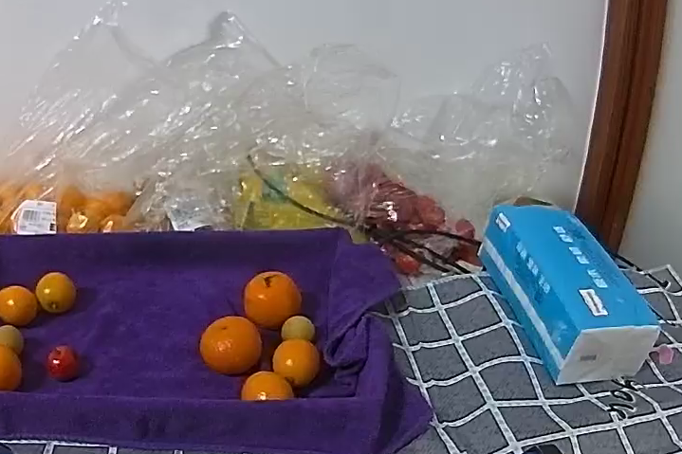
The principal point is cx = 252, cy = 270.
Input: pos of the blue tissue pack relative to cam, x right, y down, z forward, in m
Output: (0.216, 0.030, 0.349)
